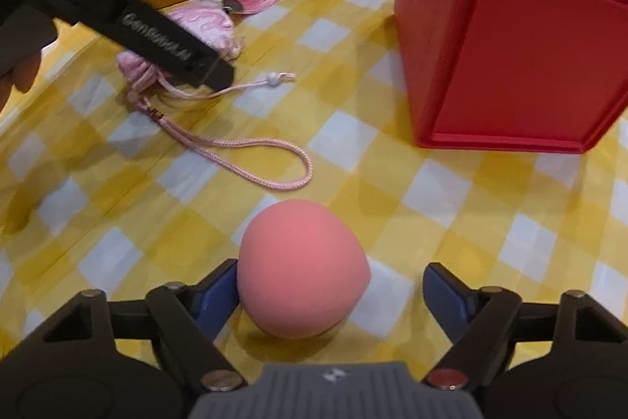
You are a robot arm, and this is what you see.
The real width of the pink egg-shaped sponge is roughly 4.5 cm.
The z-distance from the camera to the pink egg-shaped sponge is 12.2 cm.
